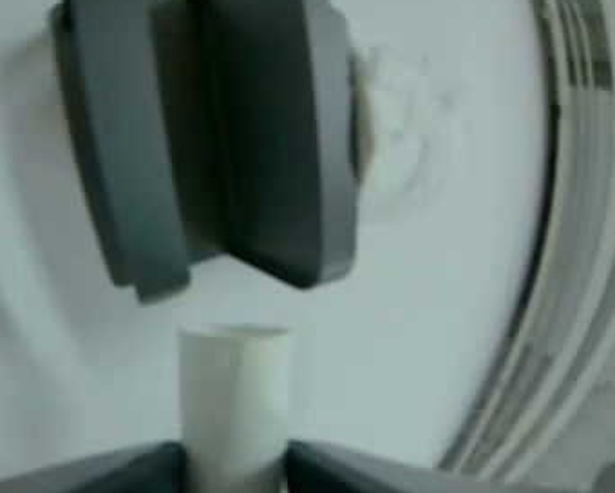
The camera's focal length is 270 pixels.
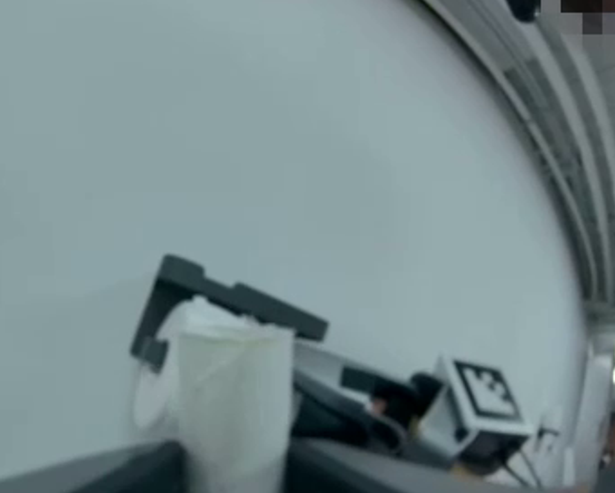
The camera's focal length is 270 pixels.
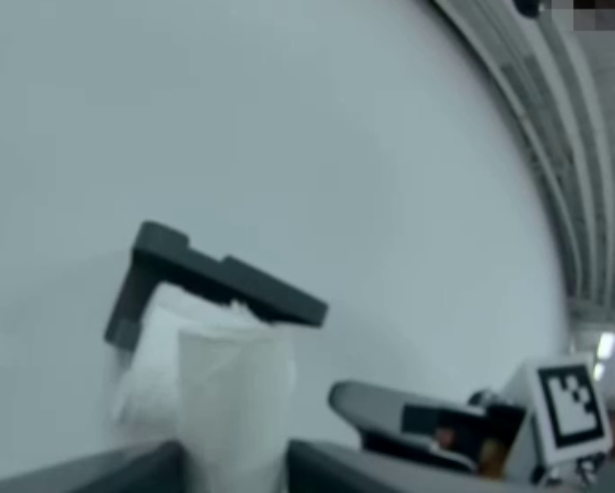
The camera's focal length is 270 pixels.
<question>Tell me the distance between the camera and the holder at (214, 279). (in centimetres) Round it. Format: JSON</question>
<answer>{"answer_cm": 19}</answer>
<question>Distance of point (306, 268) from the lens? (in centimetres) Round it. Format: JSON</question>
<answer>{"answer_cm": 34}</answer>
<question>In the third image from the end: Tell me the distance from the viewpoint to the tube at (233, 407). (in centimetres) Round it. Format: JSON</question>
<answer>{"answer_cm": 7}</answer>
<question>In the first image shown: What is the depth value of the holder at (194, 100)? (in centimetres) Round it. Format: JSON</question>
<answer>{"answer_cm": 14}</answer>
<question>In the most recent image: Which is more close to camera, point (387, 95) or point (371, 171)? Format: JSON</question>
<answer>{"answer": "point (371, 171)"}</answer>
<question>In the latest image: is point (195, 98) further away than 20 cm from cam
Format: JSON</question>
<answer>{"answer": true}</answer>
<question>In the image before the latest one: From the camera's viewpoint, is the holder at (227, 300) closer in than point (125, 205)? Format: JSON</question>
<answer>{"answer": true}</answer>
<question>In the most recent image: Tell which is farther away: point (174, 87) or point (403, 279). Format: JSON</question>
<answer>{"answer": "point (403, 279)"}</answer>
